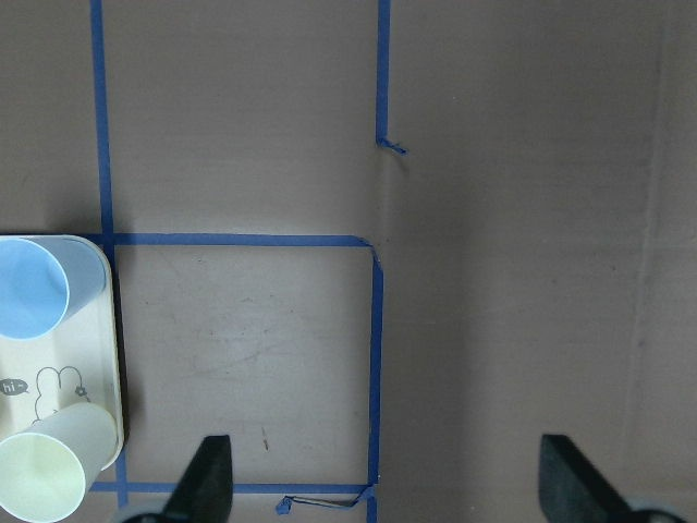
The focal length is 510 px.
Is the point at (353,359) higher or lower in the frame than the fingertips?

higher

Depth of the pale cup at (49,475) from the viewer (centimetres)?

43.7

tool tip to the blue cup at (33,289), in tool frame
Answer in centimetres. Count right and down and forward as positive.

-28.6, -0.5, +27.0

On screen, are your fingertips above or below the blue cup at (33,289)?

below

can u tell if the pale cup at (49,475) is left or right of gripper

left

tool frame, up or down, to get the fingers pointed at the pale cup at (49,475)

down

